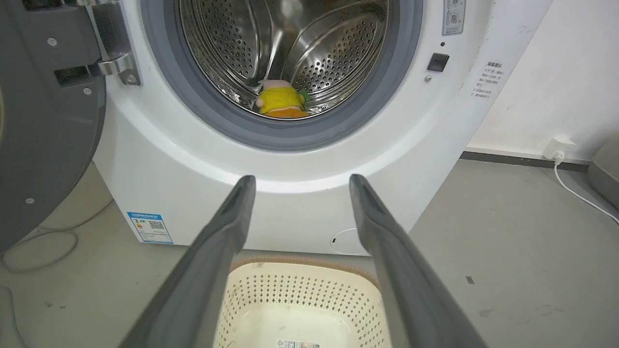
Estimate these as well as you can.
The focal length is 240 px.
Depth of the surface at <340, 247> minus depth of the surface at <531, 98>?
-0.305 meters.
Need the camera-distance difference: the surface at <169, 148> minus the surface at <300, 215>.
-0.096 meters.
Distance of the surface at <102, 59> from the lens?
0.277 meters.
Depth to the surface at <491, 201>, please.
0.840 meters.
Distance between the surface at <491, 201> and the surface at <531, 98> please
0.429 meters.
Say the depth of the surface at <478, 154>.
1.006 meters.
